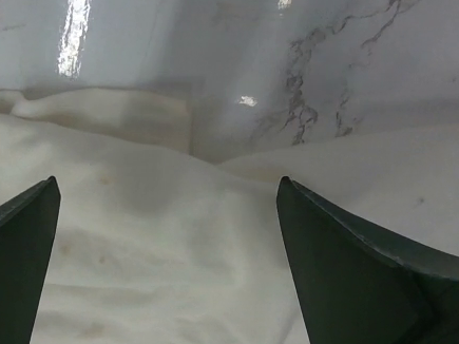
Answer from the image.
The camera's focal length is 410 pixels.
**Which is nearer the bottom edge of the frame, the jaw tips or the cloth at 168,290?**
the cloth at 168,290

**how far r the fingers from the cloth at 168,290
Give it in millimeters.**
76

